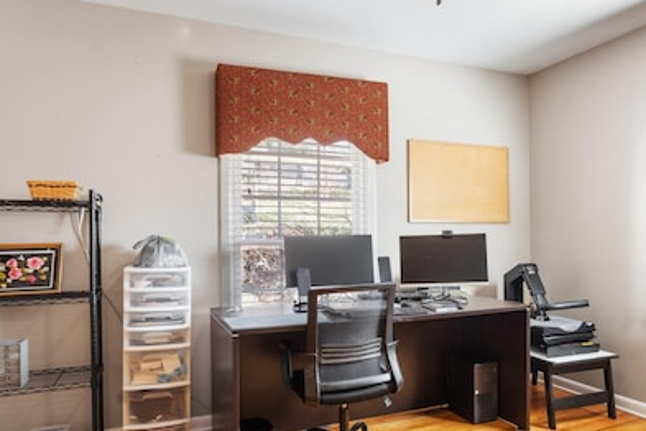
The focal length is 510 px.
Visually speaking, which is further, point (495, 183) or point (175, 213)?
point (495, 183)

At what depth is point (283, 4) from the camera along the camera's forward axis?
3.05 meters

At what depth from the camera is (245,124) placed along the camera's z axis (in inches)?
128

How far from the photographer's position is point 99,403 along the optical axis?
9.66 ft

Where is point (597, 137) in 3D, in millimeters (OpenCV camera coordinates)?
(1933, -551, 3387)

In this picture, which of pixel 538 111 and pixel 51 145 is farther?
pixel 538 111

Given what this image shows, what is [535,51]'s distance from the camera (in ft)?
11.7

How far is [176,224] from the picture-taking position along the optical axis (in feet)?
10.5

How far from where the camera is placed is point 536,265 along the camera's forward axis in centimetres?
374

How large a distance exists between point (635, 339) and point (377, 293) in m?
1.83

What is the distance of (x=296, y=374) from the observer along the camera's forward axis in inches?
98.5

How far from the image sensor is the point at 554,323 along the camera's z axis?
10.3 ft

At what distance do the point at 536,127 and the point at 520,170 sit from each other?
1.20 feet

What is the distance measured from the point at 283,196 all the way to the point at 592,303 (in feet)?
7.56

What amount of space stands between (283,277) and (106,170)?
3.90 feet

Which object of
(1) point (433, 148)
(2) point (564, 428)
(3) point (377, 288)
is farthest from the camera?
(1) point (433, 148)

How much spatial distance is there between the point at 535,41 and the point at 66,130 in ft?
9.74

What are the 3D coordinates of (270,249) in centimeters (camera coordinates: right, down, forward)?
(-32, 22, 335)

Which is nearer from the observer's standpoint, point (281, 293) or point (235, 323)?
point (235, 323)

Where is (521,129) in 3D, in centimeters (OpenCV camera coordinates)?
(165, -71, 405)

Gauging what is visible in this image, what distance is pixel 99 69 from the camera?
3167mm

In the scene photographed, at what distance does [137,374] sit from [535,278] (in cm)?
253

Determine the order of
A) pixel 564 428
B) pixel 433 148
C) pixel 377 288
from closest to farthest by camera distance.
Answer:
1. pixel 377 288
2. pixel 564 428
3. pixel 433 148
